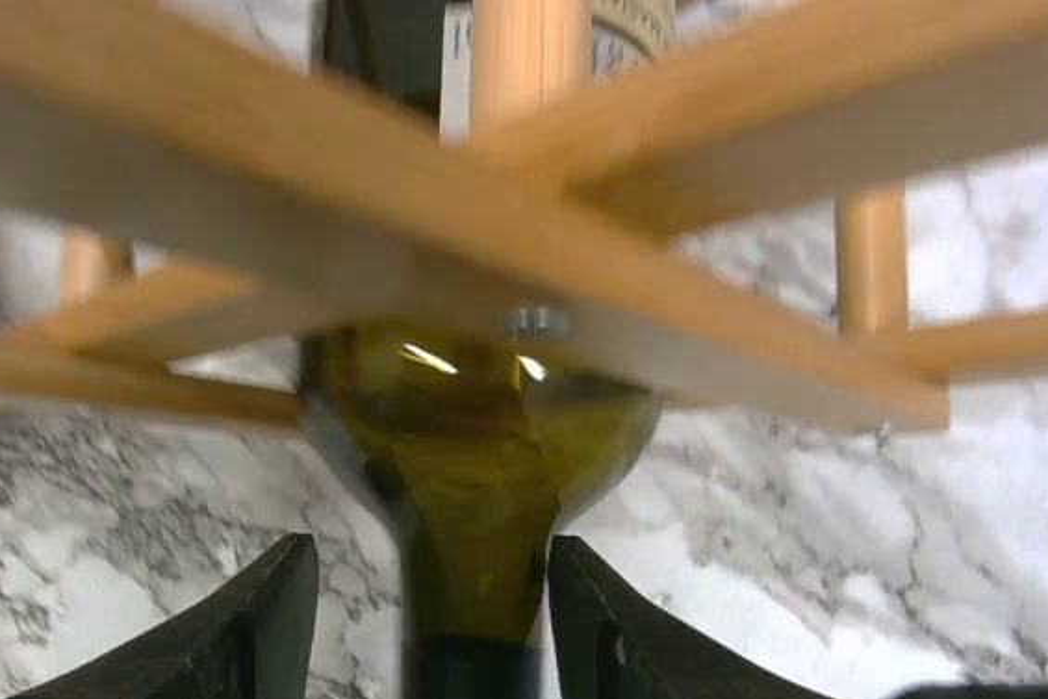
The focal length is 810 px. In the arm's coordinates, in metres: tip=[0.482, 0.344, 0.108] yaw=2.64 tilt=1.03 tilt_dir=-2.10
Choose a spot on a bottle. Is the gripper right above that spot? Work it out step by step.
Bottle: pixel (479, 440)
Spot straight below the gripper: (436, 552)
Error right in the picture ≈ 0.007 m
Error up in the picture ≈ 0.018 m
Picture right, in the arm's axes = (cos(yaw), sin(yaw)) = (cos(2.64), sin(2.64)) = (-0.877, 0.481)
Picture up, in the arm's axes = (-sin(yaw), cos(yaw)) = (-0.481, -0.877)
Move = error right * picture right + error up * picture up = 0.007 * (-0.877, 0.481) + 0.018 * (-0.481, -0.877) = (-0.015, -0.012) m
Goal = tip + move = (0.482, 0.344) + (-0.015, -0.012) = (0.467, 0.332) m
Length of the move = sqrt((-0.015)^2 + (-0.012)^2) = 0.019 m
Lined up (within 0.02 m)? 0.019 < 0.02, so yes
